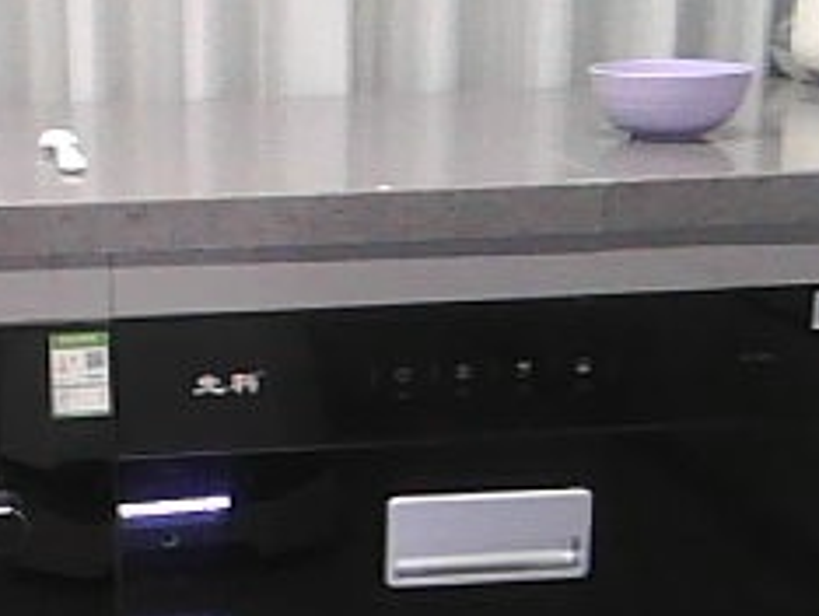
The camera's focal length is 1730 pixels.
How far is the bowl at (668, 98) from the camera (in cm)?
134.6
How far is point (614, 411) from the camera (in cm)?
132.9
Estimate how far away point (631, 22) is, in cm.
188.8
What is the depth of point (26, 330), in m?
1.258
